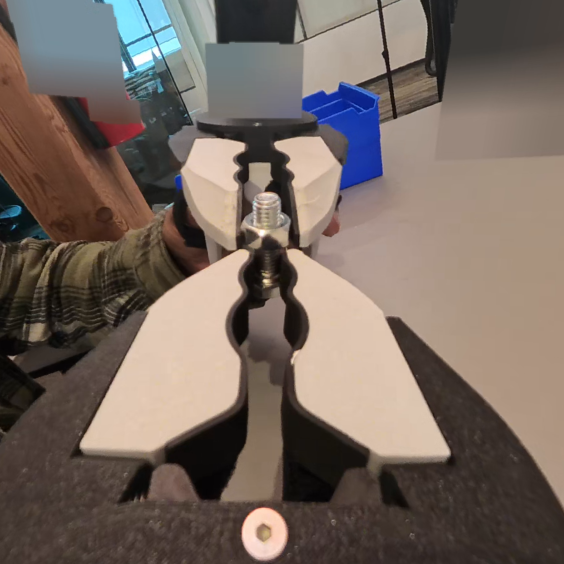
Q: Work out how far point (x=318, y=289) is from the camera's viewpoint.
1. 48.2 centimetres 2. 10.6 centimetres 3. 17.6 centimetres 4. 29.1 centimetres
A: 2.
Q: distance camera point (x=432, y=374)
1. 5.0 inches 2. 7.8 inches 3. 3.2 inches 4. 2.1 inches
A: 3.
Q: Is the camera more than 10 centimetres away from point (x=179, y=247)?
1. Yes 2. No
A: 1.
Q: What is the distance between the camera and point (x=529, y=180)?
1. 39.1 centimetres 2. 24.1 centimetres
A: 1.
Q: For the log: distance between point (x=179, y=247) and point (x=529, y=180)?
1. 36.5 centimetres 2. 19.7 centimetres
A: 1.
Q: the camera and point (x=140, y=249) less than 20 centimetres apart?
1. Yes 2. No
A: 2.
